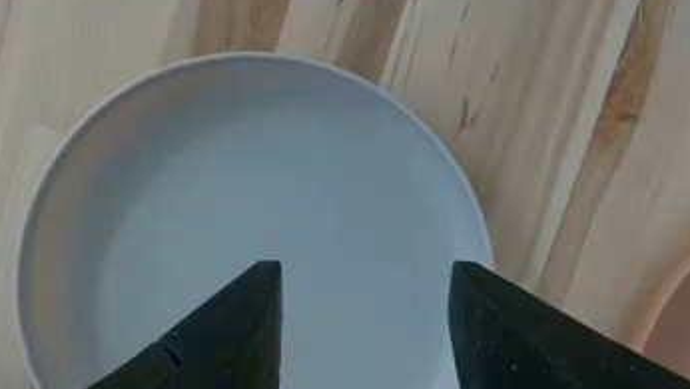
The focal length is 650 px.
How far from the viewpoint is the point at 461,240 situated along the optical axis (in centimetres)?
25.8

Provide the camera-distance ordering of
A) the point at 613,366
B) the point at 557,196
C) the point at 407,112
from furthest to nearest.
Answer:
the point at 557,196
the point at 407,112
the point at 613,366

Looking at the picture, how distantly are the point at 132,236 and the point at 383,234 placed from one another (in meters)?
0.104

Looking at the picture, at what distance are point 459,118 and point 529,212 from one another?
48 mm

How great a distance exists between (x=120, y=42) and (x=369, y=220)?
0.126 metres

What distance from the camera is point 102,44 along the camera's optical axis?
0.855ft

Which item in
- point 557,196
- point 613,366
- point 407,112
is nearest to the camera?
point 613,366

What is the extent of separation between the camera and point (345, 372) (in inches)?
10.63

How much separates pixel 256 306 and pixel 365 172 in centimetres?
18.1

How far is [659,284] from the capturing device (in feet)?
0.891

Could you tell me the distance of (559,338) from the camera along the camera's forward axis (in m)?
0.078

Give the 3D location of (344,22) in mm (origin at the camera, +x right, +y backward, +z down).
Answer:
(-1, -261, -70)

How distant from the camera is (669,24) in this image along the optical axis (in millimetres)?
263

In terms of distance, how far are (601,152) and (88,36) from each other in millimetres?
215

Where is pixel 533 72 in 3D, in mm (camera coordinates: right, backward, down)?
(76, -264, -49)

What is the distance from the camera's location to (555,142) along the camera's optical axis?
26.6 centimetres

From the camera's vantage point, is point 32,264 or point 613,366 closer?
point 613,366

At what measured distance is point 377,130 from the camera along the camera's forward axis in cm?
26.0

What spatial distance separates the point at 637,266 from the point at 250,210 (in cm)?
16.1

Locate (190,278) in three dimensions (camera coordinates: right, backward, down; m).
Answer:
(-0.064, -0.267, 0.035)

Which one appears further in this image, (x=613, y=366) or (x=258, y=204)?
(x=258, y=204)

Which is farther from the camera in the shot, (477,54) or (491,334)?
(477,54)

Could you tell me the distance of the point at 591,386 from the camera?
6.7 centimetres
